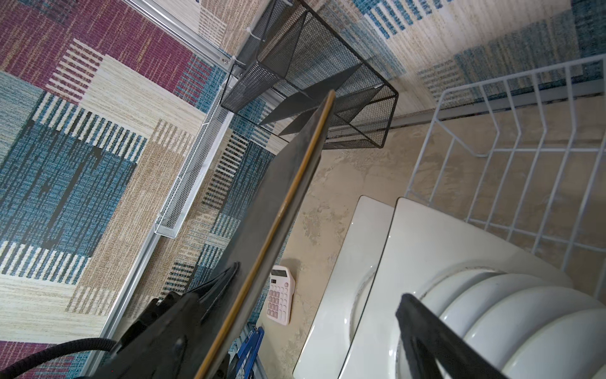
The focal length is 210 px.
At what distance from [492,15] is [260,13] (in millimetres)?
362

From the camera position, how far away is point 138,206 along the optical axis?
23.67 inches

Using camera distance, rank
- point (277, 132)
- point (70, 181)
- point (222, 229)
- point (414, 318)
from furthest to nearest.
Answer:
point (277, 132) > point (222, 229) > point (70, 181) > point (414, 318)

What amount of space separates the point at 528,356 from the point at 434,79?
17.00 inches

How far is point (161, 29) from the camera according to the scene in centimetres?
59.0

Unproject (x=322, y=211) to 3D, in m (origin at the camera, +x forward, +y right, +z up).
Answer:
(0.663, 0.069, -0.071)

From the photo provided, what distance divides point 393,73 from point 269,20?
27.0 cm

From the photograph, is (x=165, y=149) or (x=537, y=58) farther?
(x=165, y=149)

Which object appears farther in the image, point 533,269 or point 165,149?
point 165,149

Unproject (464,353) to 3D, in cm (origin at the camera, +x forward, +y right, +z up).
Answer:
(6.2, 4.8, -4.5)

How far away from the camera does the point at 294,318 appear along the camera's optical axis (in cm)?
58.7

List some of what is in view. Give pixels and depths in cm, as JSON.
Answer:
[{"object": "pale pink calculator", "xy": [281, 279], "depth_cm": 65.5}]

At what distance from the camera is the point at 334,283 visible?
0.785ft

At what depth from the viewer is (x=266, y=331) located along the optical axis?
2.176 feet

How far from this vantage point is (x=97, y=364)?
0.57 metres

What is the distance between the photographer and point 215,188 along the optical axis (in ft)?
2.29

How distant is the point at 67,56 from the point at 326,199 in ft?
2.40

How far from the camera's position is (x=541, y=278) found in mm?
206
